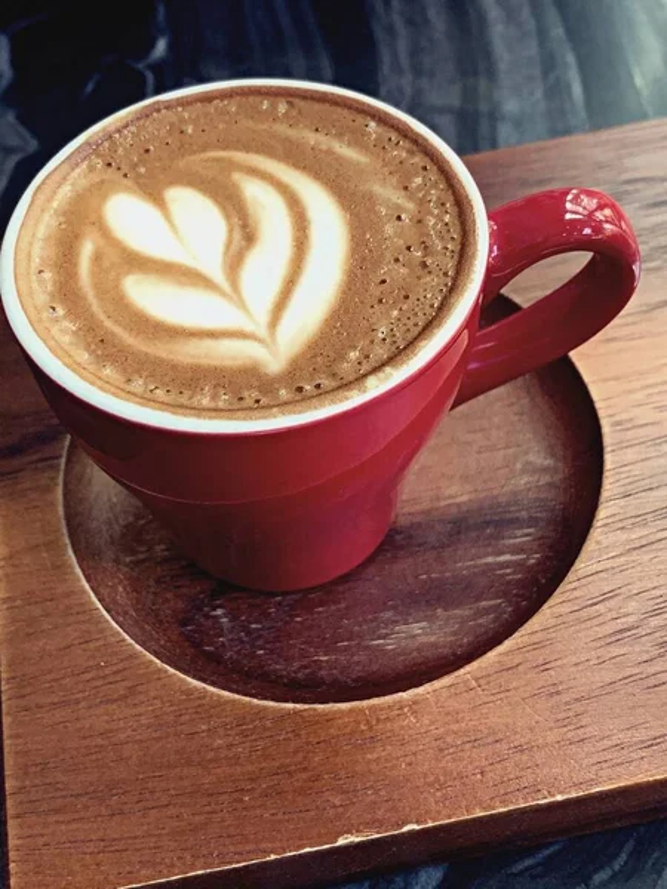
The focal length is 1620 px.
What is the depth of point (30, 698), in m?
0.30
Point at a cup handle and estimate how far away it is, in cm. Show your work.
Position in the image: (565, 303)
Edge pixels: (457, 405), (605, 194)
Size in the image = sqrt((605 - 457)**2 + (405 - 194)**2) = 258 px
Physical size ~ 4.8 cm
Distance from the camera = focal length * physical size / size in the image = 1620 * 4.8 / 258 = 30.1 cm
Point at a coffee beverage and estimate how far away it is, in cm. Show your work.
Position in the image: (246, 249)
Edge pixels: (15, 276), (473, 231)
Size in the image = sqrt((473 - 15)**2 + (276 - 231)**2) = 460 px
Physical size ~ 8.4 cm
Distance from the camera = focal length * physical size / size in the image = 1620 * 8.4 / 460 = 29.6 cm
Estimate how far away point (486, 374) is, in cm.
31.1
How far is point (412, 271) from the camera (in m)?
0.29
